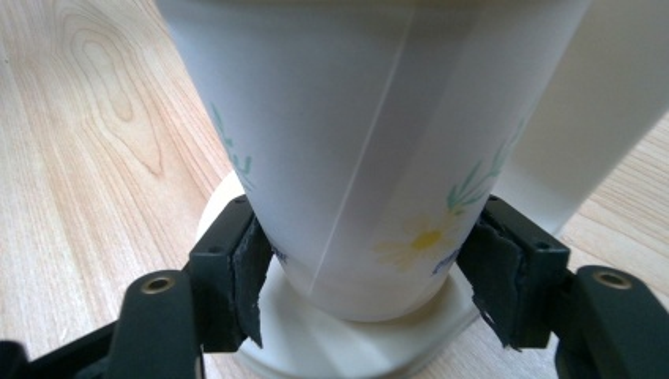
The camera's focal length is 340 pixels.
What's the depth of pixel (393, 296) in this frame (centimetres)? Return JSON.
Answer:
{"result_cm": 7.6}
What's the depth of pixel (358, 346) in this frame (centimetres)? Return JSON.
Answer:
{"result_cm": 9.8}
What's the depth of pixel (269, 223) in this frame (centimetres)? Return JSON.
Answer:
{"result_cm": 6.9}
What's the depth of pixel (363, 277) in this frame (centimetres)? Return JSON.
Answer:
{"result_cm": 6.9}
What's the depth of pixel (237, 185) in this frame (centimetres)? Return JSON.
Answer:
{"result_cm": 13.7}
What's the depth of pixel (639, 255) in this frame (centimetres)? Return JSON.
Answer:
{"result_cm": 12.3}
